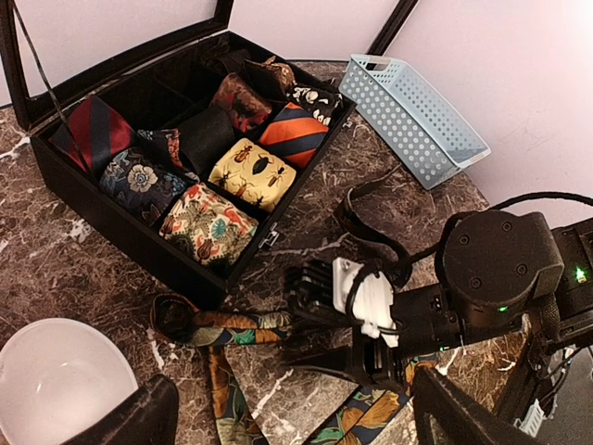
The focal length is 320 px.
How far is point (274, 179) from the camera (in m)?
0.305
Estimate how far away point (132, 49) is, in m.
0.312
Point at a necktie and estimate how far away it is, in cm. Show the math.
Position in the image: (293, 136)
Opposite edges: (273, 121), (315, 149)
Span in the image = √((315 - 273)² + (149 - 121)²) = 50 px
Real span ≈ 5.9 cm
Distance from the camera = focal length · real span / span in the image = 320 · 5.9 / 50 = 37.8 cm
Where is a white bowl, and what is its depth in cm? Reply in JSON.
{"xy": [65, 375], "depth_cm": 19.3}
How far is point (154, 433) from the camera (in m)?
0.075
